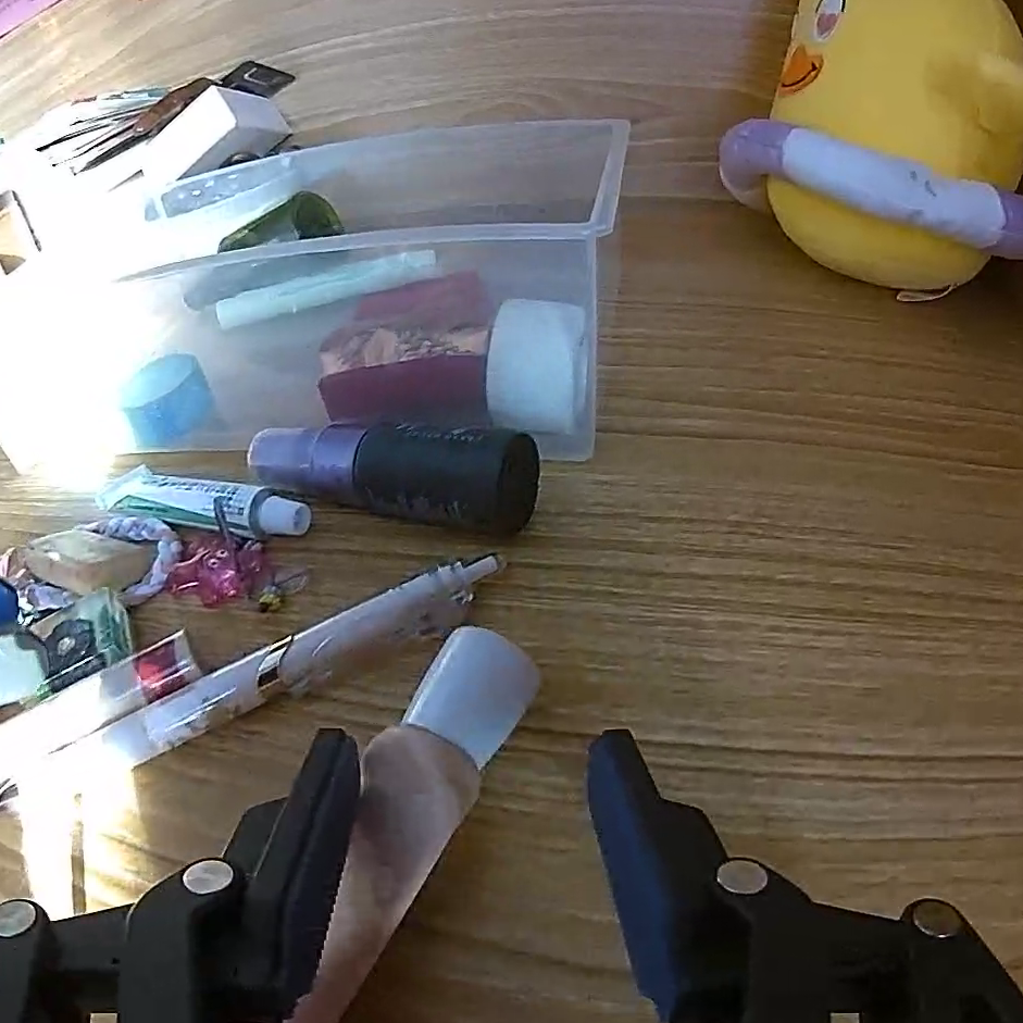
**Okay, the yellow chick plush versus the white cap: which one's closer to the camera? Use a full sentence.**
The yellow chick plush and the white cap differ in depth, and the closer of them is the white cap.

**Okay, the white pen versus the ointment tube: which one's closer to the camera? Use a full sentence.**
The white pen and the ointment tube differ in depth, and the closer of them is the white pen.

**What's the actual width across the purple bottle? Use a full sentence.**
The span of the purple bottle from edge to edge is 2.5 centimeters.

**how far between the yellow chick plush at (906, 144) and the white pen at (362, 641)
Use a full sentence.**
In the real scene, the yellow chick plush and the white pen are separated by 26.1 centimeters, point to point.

